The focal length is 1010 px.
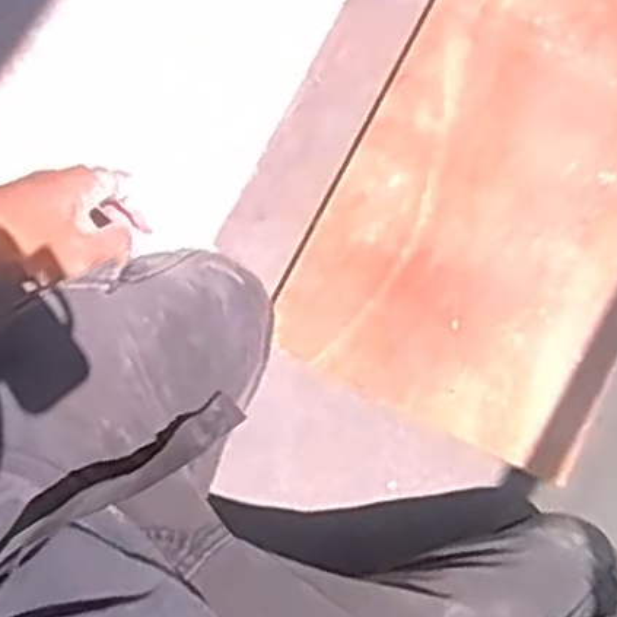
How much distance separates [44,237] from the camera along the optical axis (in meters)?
0.57

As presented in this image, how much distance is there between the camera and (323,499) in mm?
809

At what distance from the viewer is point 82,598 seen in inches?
19.54

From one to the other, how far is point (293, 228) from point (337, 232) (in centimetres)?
3.7

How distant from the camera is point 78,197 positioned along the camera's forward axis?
23.45 inches

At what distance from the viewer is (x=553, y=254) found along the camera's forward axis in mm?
846

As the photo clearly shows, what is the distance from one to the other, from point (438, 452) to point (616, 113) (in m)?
0.33

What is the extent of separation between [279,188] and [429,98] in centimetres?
15.0

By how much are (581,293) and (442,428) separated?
16.0 centimetres

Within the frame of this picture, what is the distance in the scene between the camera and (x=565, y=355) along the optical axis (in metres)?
0.82

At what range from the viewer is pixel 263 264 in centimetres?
85.0

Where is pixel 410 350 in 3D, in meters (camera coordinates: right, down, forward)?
(0.082, 0.035, 0.825)

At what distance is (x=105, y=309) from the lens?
2.130ft

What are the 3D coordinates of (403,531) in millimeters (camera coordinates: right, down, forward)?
(74, 175, 788)

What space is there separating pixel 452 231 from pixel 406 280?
2.26 inches

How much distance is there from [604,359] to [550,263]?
0.294ft

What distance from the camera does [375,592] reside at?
0.58m

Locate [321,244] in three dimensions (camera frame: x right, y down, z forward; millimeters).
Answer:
(10, -53, 854)
